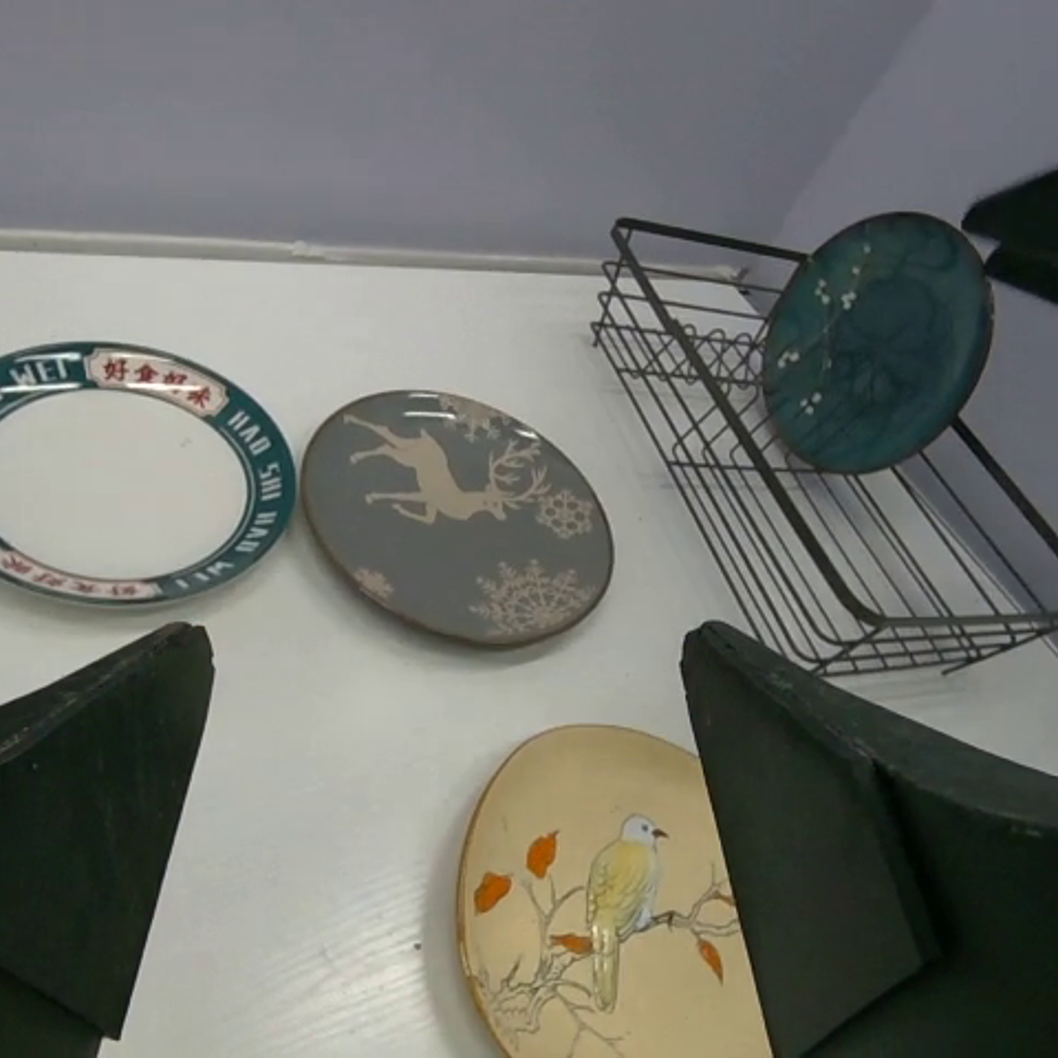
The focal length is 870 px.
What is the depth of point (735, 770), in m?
0.124
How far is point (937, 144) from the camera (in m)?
0.820
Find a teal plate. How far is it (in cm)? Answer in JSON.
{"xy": [878, 340], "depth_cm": 68.9}
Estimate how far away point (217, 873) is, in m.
0.382
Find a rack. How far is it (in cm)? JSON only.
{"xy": [922, 563], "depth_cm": 73.7}
